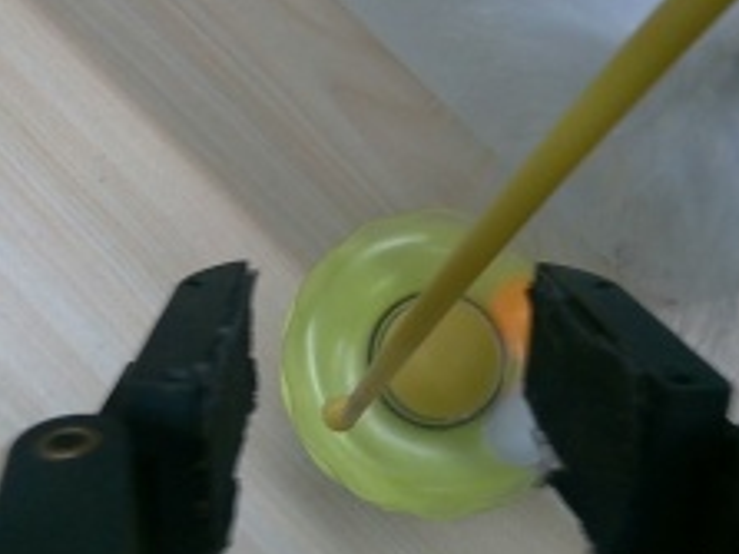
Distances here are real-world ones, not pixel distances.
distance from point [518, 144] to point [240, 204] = 9.8 cm
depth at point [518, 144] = 24.2 cm
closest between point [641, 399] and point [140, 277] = point [641, 399]
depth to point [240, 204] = 25.6 cm
